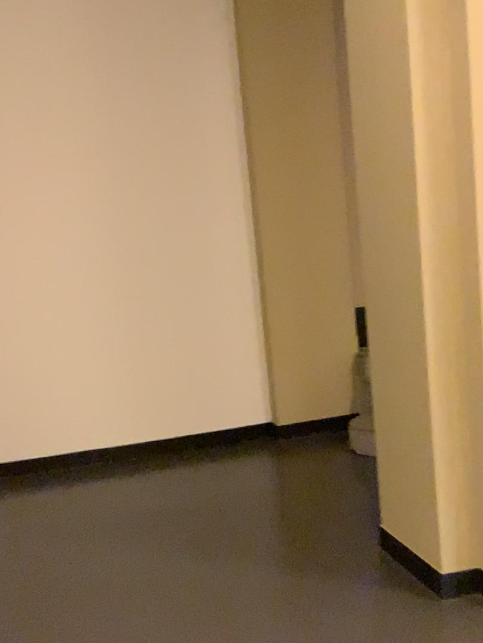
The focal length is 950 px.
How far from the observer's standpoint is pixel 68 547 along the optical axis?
4129mm

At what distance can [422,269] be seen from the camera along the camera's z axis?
3.19 m

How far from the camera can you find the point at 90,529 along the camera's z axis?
4339mm

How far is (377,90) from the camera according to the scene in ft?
10.8

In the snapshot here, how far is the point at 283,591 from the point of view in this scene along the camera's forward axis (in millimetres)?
3472

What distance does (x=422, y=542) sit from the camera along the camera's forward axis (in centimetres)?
342

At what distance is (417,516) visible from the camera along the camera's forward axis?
342cm

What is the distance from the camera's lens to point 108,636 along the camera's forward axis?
10.6ft

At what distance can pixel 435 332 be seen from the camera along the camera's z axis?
3.18m
